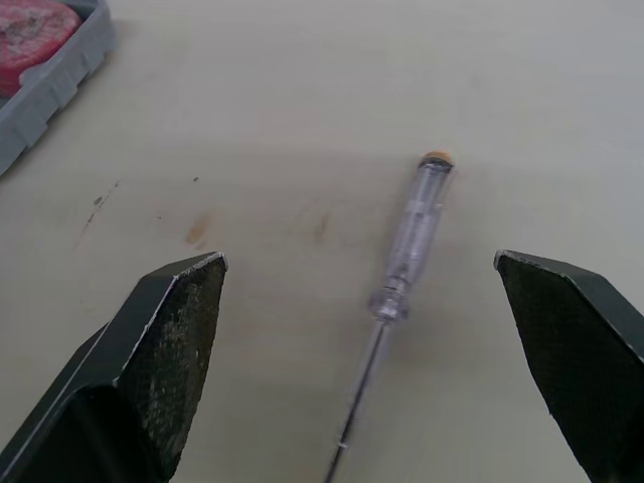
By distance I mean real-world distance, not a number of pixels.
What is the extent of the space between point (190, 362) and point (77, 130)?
15.5 centimetres

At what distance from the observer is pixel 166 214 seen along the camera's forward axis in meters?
0.152

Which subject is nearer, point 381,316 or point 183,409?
point 183,409

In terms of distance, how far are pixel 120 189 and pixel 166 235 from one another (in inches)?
1.32

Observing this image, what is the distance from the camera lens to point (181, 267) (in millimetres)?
81

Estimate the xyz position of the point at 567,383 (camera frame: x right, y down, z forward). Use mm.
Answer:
(45, 26, 71)

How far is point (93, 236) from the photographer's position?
5.83 inches

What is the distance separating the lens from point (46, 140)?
17.6cm

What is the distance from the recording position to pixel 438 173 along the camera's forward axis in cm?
15.1

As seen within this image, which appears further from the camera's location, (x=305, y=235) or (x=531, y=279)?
(x=305, y=235)

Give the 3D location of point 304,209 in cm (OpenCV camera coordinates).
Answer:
(-0.7, -1.2, 14.9)

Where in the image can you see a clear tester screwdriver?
(408, 235)

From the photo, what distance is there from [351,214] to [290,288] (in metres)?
0.037

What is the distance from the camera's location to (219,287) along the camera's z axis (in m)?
0.096

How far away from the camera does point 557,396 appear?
74 millimetres

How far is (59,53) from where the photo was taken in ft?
0.590

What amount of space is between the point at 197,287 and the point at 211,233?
68mm

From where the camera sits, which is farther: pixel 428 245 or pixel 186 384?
pixel 428 245
